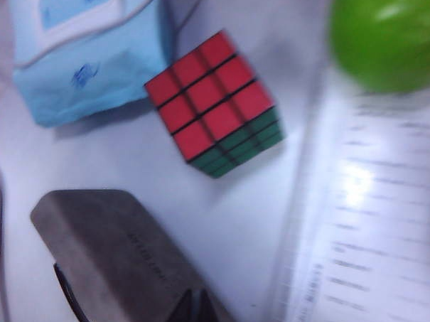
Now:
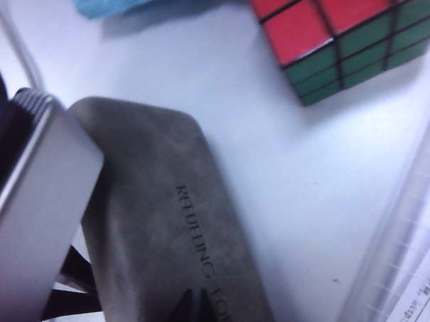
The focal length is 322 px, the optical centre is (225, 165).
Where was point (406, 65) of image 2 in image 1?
[275, 146]
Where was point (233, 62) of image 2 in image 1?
[162, 151]
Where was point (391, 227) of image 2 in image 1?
[283, 257]
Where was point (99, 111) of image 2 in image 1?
[64, 205]
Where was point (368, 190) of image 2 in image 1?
[265, 233]
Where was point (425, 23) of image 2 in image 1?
[271, 126]
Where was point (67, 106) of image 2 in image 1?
[25, 198]
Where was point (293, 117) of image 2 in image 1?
[209, 187]
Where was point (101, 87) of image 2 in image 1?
[56, 178]
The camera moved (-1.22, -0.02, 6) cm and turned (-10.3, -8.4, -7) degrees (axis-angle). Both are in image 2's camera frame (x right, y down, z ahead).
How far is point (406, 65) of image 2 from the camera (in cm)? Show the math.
In image 1: (275, 146)
Lens distortion: small
Corrected for the turn = (275, 146) rotated by (10.3, 8.4, 7) degrees = (333, 95)
Disparity in x = 333 - 406 = -73 px
Pixels from centre = 333 - 225 = 108 px
Depth = (focal length * move right - pixels from centre * move ahead) / disparity = (322 * (-1.22) - 108 * 6) / (-73) = (-392.84 - 648) / (-73) = -1040.84 / (-73) = 14.3 cm
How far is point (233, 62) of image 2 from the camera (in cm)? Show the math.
In image 1: (162, 151)
Lens distortion: small
Corrected for the turn = (162, 151) rotated by (10.3, 8.4, 7) degrees = (215, 88)
Disparity in y = 88 - 62 = 26 px
Pixels from centre = 88 - 165 = -77 px
Depth = (focal length * move down - pixels from centre * move ahead) / disparity = (322 * (-0.02) - (-77) * 6) / 26 = (-6.44 - (-462)) / 26 = 455.56 / 26 = 17.5 cm
